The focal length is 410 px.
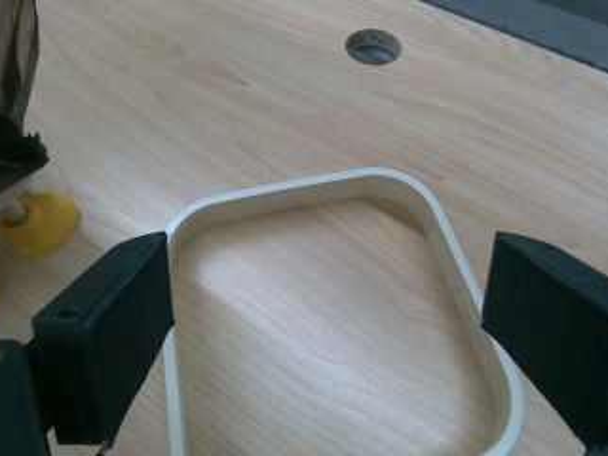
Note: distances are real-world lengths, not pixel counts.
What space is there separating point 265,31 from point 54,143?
20.6cm

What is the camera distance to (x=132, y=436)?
0.22m

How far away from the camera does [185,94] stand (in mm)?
338

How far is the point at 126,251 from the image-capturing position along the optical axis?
88mm

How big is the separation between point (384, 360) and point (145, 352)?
0.18 metres

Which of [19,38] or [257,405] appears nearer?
[19,38]

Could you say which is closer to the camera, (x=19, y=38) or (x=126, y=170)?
(x=19, y=38)

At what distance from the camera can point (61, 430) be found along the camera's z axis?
0.07 m

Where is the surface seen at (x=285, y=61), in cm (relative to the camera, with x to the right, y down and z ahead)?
(-1.6, -14.5, 35.8)

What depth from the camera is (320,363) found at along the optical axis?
23.7cm

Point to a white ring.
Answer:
[424, 217]

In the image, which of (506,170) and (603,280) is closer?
(603,280)

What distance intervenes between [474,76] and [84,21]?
0.36m

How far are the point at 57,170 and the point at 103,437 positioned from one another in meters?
0.29

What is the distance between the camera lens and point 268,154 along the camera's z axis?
308 mm

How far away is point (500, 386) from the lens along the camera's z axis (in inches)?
8.68

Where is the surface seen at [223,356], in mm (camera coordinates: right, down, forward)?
(-47, 74, 238)

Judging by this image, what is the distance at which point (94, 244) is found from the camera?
0.891 ft
